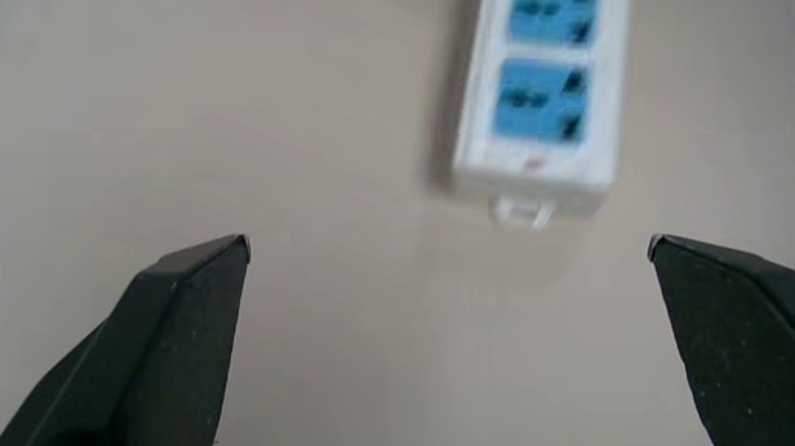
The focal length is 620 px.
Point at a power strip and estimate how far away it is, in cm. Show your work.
Pixel: (538, 133)
Edge pixels: (479, 19), (626, 36)
Size in pixels = √((626 − 479)² + (36 − 19)²) = 148 px
Physical size ≈ 5.3 cm
Depth = focal length × physical size / size in pixels = 620 × 5.3 / 148 = 22.2 cm
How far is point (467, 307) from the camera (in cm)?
23.1
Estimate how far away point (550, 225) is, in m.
0.24
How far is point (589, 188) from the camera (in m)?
0.21
